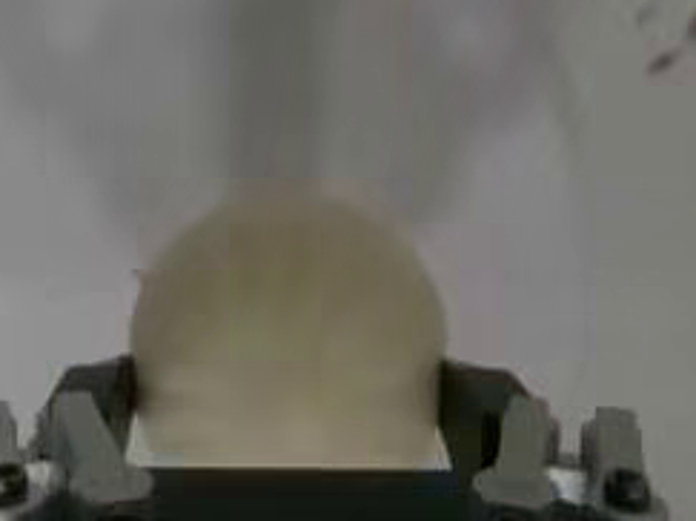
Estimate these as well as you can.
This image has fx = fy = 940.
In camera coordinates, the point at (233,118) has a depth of 30.2 cm.
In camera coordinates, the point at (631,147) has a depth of 33.8 cm.
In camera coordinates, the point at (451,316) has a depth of 32.7 cm.
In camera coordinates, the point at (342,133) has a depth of 31.0 cm.
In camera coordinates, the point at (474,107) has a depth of 31.0 cm.
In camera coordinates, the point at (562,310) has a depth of 32.7 cm.
